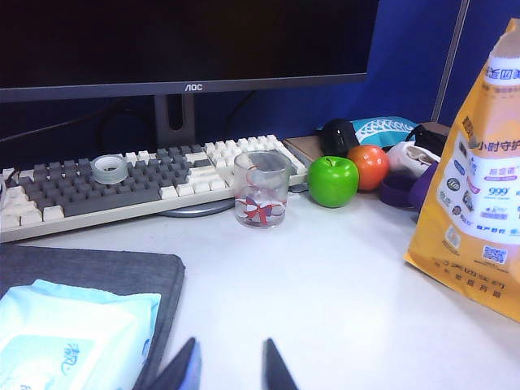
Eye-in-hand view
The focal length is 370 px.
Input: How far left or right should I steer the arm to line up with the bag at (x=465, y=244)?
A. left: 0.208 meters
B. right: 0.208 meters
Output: B. right: 0.208 meters
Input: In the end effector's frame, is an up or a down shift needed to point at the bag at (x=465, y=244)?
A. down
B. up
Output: A. down
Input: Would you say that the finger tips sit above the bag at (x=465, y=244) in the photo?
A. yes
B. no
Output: B. no
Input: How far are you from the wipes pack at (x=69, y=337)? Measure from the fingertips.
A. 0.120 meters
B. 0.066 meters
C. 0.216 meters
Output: C. 0.216 meters
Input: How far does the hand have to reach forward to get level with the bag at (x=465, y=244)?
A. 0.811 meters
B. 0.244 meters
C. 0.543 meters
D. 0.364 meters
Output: B. 0.244 meters
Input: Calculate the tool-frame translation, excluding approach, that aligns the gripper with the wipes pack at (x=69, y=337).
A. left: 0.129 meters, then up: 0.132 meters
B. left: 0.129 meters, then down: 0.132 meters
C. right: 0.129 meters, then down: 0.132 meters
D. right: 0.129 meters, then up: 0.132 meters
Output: B. left: 0.129 meters, then down: 0.132 meters
